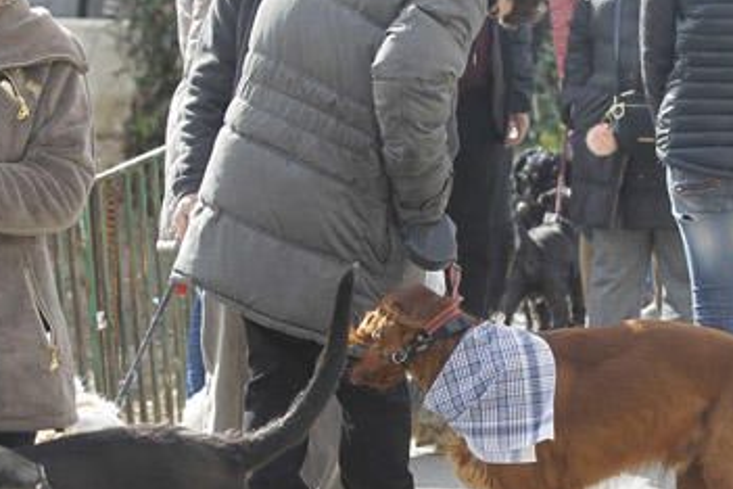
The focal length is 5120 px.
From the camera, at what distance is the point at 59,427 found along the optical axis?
460 inches

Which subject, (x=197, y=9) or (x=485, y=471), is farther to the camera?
(x=197, y=9)

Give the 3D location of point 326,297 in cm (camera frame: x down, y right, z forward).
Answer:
(14, -10, 1316)

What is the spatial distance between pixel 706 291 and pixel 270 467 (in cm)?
303

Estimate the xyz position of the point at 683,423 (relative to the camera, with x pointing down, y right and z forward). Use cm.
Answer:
(47, 83, 1336)

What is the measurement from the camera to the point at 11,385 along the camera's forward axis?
1135cm

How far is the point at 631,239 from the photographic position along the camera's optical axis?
59.5 feet

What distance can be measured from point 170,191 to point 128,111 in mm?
15424

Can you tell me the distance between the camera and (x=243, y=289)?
13.2 meters

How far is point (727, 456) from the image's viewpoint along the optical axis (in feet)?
43.9

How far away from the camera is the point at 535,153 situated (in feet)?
69.8

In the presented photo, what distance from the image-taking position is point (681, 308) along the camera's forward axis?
18379mm

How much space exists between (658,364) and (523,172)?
7.65 m

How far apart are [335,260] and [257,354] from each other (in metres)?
0.49

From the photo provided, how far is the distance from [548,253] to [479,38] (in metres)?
4.49

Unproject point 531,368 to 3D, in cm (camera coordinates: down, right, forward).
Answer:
(31, 42, 1297)

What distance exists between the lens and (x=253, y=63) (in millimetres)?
13361

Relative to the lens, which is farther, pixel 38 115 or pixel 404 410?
pixel 404 410

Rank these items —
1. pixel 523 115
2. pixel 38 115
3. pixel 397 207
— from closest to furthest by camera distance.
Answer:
pixel 38 115, pixel 397 207, pixel 523 115

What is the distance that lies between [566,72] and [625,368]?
4958mm

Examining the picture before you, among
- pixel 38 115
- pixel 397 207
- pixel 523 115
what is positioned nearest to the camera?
pixel 38 115

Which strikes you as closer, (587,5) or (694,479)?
(694,479)

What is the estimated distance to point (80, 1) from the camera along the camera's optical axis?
108 ft
